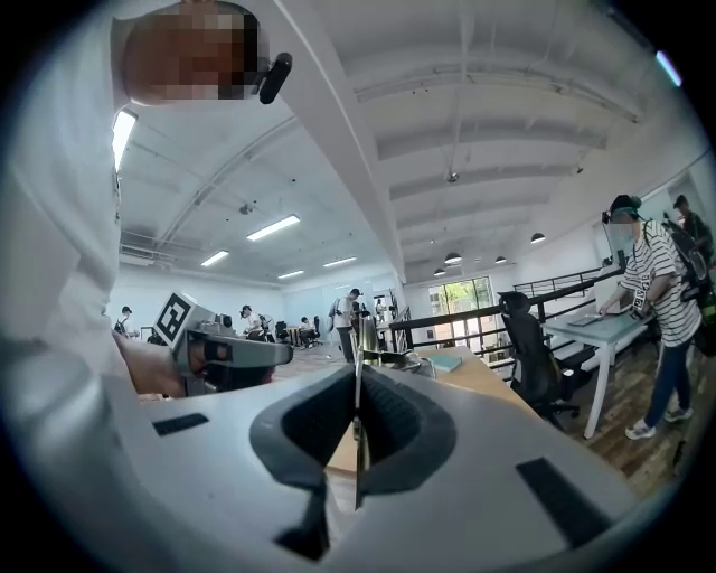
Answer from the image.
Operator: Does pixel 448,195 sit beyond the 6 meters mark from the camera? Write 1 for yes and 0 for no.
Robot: 0
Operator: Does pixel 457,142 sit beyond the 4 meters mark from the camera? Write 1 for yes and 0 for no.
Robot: 0
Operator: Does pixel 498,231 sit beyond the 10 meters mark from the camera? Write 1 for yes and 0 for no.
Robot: 0
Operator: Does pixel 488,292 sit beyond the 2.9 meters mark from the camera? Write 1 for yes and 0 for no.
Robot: 1
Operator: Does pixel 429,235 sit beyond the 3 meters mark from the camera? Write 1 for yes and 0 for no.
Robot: 1
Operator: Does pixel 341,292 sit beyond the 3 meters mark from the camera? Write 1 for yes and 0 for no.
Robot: 1
